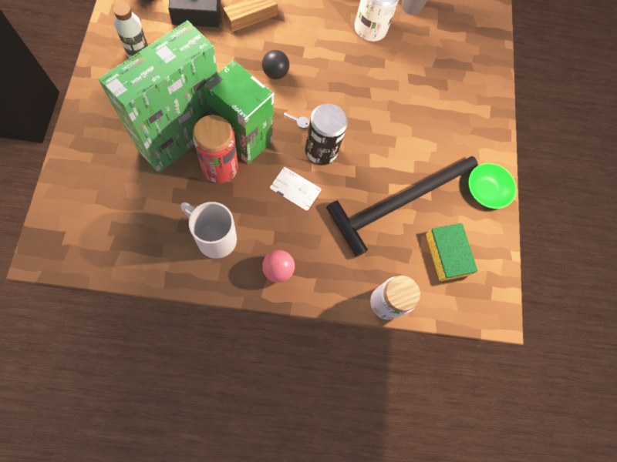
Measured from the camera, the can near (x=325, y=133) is 78.6 cm away.
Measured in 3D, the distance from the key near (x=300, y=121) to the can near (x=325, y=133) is 15.4 cm.
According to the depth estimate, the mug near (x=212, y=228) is 83.7 cm from the camera.
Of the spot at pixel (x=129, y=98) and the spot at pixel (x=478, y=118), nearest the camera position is the spot at pixel (x=129, y=98).
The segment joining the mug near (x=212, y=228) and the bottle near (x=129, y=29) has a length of 40.4 cm.
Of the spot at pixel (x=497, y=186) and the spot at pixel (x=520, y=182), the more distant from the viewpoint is the spot at pixel (x=520, y=182).
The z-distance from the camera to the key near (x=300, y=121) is 92.3 cm.
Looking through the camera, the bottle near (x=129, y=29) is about 85.0 cm away.
